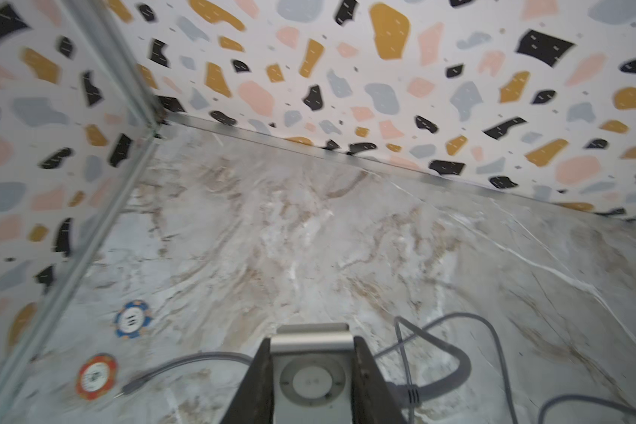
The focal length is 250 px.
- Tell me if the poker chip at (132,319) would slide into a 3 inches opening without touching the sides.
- yes
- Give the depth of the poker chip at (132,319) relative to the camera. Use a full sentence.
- The camera sees the poker chip at (132,319) at a depth of 12.1 inches.
